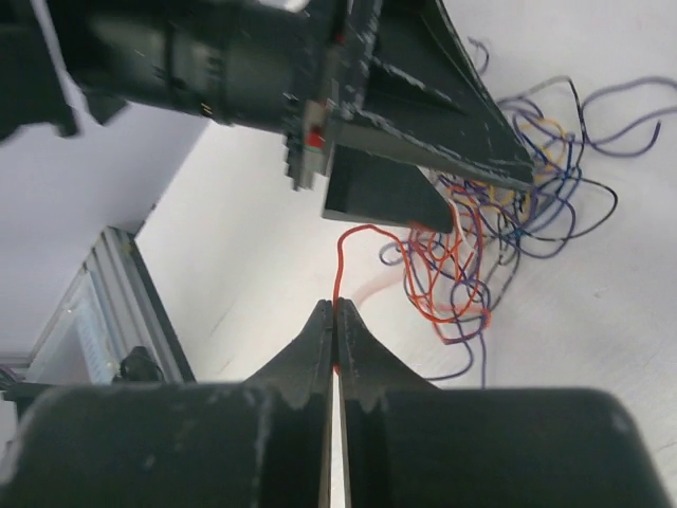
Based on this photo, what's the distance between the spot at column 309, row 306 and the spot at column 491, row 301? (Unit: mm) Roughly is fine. Just about 150 millimetres.
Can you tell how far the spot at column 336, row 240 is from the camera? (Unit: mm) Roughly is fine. I'd estimate 347 millimetres.
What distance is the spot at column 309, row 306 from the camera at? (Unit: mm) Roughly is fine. Roughly 350 millimetres from the viewpoint.
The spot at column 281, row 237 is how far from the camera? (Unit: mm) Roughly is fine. Somewhere near 385 millimetres.
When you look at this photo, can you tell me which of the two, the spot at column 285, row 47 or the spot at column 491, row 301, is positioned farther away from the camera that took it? My answer is the spot at column 491, row 301.
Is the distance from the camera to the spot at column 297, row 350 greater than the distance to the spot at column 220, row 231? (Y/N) N
